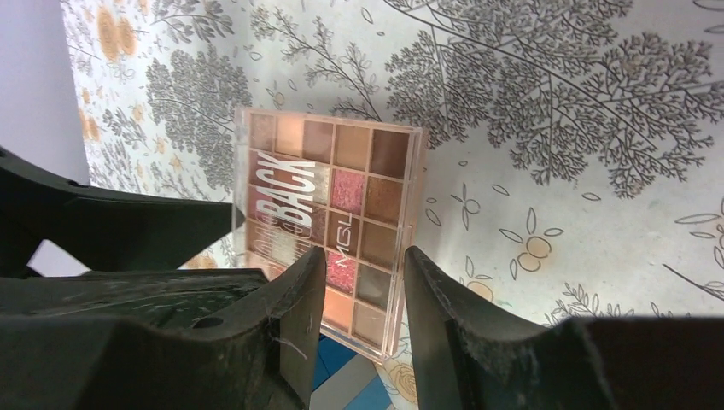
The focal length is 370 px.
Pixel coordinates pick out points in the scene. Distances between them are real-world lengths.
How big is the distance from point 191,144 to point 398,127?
0.23 m

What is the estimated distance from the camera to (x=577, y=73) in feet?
0.41

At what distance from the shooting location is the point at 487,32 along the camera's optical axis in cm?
14.0

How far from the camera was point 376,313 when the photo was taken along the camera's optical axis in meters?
0.16

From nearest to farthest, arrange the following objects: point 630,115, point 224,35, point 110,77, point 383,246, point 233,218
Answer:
point 630,115 < point 383,246 < point 233,218 < point 224,35 < point 110,77

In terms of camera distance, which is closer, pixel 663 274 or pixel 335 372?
pixel 663 274

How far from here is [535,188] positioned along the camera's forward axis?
145 millimetres

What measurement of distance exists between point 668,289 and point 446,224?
0.08 metres

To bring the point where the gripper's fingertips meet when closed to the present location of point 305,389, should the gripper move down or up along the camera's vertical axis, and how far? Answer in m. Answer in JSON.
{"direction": "down", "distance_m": 0.031}

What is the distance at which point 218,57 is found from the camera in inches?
9.82

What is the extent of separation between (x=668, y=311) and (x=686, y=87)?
0.246 ft

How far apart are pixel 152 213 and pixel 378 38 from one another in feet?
0.46

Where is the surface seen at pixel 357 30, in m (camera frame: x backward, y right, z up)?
(-0.176, -0.004, 0.086)

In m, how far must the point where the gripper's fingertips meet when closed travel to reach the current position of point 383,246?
0.009

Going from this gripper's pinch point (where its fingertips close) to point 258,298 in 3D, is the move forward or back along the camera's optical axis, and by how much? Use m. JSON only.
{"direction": "back", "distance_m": 0.058}

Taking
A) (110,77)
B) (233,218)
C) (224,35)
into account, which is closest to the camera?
(233,218)

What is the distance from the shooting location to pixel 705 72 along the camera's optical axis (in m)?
0.11

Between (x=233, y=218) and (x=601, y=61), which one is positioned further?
(x=233, y=218)

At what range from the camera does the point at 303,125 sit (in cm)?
17.2

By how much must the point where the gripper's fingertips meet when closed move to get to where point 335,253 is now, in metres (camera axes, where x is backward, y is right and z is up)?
(-0.018, -0.013, -0.002)

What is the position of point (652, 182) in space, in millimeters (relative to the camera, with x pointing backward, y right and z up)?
(-121, 95, 9)

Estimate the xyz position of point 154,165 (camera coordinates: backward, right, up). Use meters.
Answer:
(-0.359, -0.207, 0.043)

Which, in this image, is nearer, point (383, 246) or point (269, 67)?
point (383, 246)

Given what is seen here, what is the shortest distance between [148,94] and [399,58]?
0.27 m

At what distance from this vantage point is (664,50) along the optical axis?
11.1 cm

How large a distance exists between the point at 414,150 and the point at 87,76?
0.44 m

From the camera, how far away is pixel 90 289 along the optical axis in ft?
0.38
